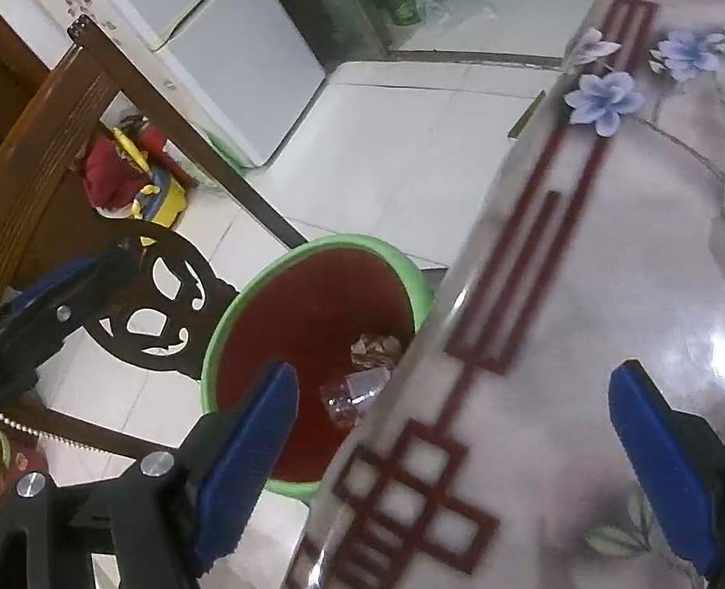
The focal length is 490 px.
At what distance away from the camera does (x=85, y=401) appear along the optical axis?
5.615 feet

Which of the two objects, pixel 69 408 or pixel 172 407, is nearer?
pixel 172 407

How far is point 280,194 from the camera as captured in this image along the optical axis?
5.278 feet

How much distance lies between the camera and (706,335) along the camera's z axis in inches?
8.26

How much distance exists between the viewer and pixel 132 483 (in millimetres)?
78

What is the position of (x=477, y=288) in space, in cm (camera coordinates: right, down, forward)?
(6.9, -0.3, 28.8)

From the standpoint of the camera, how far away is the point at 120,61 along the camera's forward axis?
0.45m

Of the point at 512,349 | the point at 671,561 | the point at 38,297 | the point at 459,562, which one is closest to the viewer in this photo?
the point at 38,297

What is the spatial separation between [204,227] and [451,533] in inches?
66.39

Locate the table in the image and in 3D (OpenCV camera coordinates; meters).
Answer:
(610, 342), at (0.131, 0.029, 0.236)

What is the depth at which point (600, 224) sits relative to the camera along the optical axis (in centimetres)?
26.6

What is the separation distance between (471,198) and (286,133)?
2.756ft

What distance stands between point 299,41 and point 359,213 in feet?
2.54

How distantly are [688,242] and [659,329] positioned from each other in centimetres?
5.8

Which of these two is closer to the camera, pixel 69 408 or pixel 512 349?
pixel 512 349

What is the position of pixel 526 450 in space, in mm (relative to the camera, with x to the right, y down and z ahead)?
(83, 84, 235)

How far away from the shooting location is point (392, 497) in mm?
260

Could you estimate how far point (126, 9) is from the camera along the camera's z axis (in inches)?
43.36
